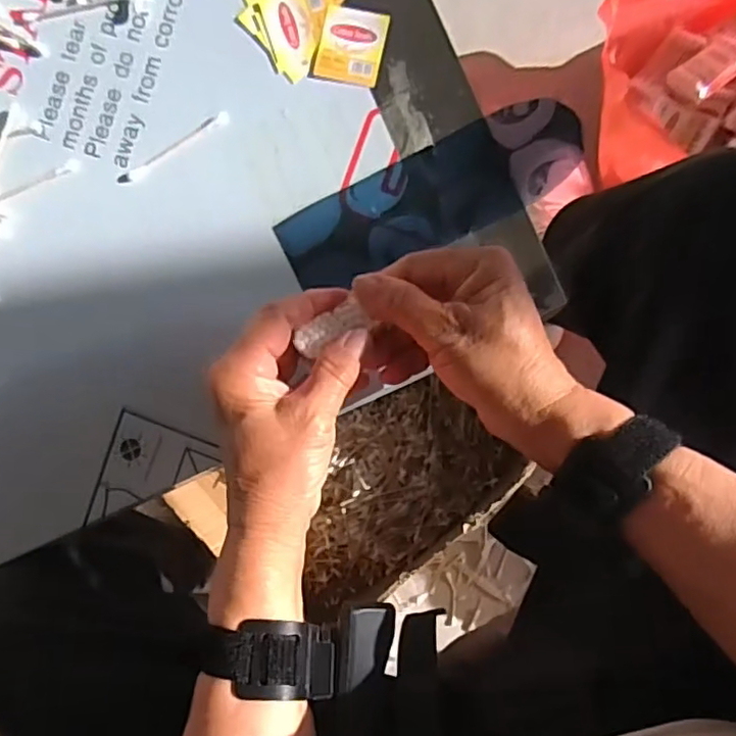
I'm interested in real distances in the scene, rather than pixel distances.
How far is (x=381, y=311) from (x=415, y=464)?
45.8cm

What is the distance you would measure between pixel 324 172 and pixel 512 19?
0.64 meters

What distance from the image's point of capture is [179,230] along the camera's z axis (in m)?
0.43

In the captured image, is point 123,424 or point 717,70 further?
point 717,70

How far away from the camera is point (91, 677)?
1.269ft

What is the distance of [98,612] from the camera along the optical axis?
40.4 centimetres

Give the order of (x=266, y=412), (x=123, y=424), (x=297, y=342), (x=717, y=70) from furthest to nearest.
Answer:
(x=717, y=70)
(x=123, y=424)
(x=297, y=342)
(x=266, y=412)

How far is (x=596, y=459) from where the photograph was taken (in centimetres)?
26.9

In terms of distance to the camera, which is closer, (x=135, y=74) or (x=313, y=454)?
(x=313, y=454)

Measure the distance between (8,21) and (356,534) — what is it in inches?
22.60

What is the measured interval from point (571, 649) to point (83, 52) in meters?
0.47

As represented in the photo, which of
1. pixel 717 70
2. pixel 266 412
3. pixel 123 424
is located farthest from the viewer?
pixel 717 70

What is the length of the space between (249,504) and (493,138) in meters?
0.27

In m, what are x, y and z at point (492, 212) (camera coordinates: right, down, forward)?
(0.077, -0.092, 0.413)

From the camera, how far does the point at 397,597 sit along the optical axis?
822mm

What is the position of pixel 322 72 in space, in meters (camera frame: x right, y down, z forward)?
(-0.030, -0.180, 0.429)

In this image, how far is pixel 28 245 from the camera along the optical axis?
42.9 centimetres

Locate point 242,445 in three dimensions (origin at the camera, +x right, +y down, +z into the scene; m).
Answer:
(-0.060, 0.039, 0.296)

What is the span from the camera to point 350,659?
0.950ft

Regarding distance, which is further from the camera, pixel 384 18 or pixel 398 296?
pixel 384 18

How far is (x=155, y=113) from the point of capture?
0.43 m

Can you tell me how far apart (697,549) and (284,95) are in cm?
35.4

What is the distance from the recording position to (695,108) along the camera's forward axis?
0.78m
